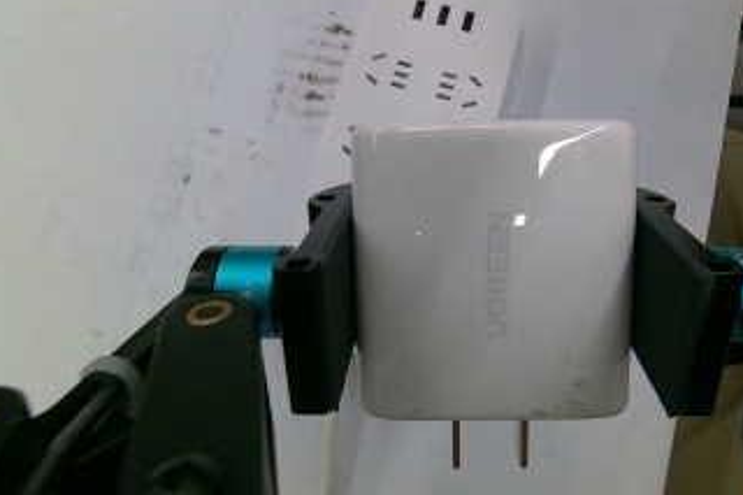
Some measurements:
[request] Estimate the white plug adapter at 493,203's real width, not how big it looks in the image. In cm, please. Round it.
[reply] about 5 cm
